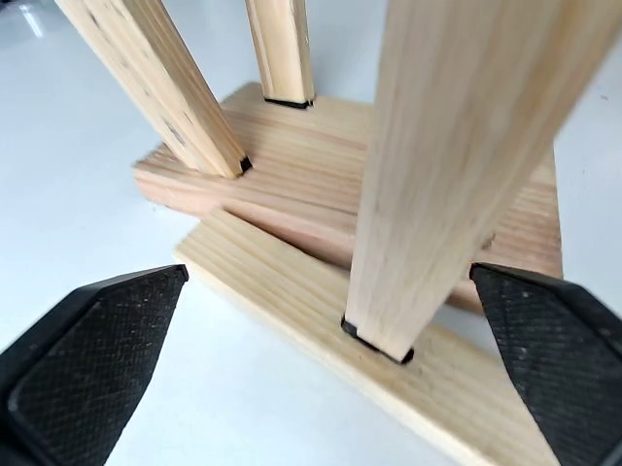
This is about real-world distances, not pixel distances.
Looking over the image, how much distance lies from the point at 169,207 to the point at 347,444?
7.53 inches

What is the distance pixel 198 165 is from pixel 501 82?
179 millimetres

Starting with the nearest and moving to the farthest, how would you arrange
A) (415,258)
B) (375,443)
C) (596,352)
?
1. (596,352)
2. (415,258)
3. (375,443)

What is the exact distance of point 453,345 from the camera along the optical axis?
124mm

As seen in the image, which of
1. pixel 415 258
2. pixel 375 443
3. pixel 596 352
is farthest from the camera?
pixel 375 443

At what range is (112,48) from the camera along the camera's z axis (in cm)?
13.4

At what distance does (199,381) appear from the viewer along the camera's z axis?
13.4 centimetres

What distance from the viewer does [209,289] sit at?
169mm

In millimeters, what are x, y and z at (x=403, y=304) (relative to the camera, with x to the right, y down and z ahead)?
(26, 16, 89)

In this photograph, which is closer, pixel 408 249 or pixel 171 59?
pixel 408 249

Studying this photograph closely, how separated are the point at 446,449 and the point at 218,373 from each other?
10.0cm

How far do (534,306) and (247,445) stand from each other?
11.3 centimetres

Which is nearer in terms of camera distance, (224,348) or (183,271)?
(183,271)

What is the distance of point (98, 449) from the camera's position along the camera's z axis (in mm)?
61

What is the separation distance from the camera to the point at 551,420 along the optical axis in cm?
6.4

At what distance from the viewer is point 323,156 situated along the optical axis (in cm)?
19.7

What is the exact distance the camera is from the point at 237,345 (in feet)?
0.479

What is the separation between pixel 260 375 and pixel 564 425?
0.362 feet

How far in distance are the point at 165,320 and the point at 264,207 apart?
3.79 inches

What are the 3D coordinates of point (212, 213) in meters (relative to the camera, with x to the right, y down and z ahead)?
(-0.065, -0.023, 0.178)

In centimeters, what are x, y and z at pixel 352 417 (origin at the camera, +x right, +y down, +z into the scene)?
(1.4, 7.0, 12.4)

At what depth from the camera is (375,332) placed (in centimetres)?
11.4

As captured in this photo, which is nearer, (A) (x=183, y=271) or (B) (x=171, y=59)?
(A) (x=183, y=271)
